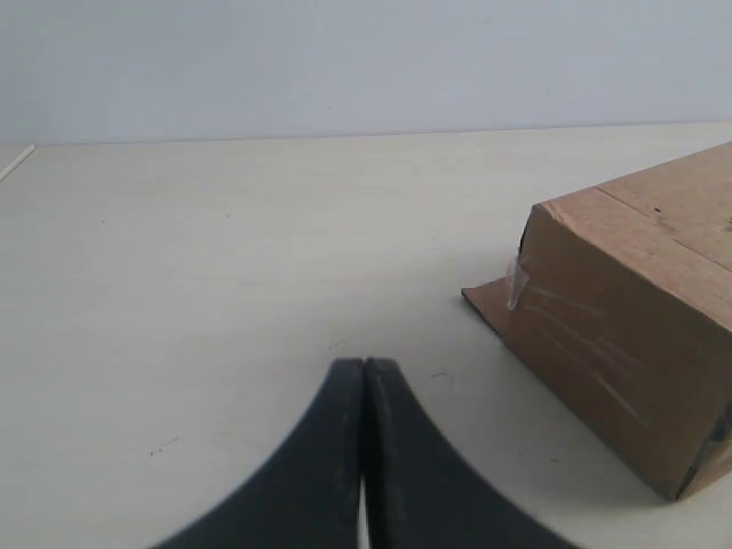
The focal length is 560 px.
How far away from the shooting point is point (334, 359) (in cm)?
35.2

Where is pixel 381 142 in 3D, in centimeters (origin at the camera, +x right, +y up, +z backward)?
(1.9, 11.8, -62.3)

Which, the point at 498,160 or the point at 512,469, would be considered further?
the point at 498,160

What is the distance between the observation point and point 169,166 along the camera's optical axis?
58.0 cm

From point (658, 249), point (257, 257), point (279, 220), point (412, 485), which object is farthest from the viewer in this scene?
point (279, 220)

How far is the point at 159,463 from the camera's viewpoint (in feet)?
0.97

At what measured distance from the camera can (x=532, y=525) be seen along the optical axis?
6.4 cm

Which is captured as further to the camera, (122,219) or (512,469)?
(122,219)

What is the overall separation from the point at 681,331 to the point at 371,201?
31.0 centimetres

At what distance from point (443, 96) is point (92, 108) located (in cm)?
37.4

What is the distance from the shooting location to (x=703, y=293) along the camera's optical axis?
0.24 metres

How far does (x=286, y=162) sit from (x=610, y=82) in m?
0.37

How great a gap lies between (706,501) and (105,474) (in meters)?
0.30

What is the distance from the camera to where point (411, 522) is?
0.208ft

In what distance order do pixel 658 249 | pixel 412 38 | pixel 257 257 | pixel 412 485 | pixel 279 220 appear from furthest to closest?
1. pixel 412 38
2. pixel 279 220
3. pixel 257 257
4. pixel 658 249
5. pixel 412 485

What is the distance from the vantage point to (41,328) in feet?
1.25

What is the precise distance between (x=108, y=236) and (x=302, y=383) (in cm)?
24.1

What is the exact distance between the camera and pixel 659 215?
11.67 inches

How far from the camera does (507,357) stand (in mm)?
351

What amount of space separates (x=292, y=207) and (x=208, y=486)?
27.3cm

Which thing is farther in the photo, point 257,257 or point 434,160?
point 434,160

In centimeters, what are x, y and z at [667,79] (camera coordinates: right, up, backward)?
(34.3, 19.1, -64.2)

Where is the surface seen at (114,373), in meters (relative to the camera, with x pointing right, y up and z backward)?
(-0.152, -0.076, -0.347)
